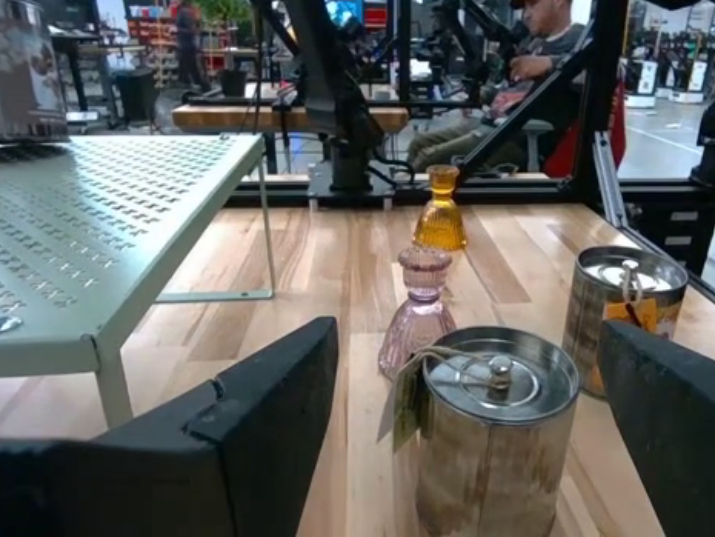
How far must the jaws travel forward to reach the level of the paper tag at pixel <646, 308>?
Approximately 221 millimeters

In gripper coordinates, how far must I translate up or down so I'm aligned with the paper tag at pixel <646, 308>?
Down 93 millimeters

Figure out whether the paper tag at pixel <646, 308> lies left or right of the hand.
Right

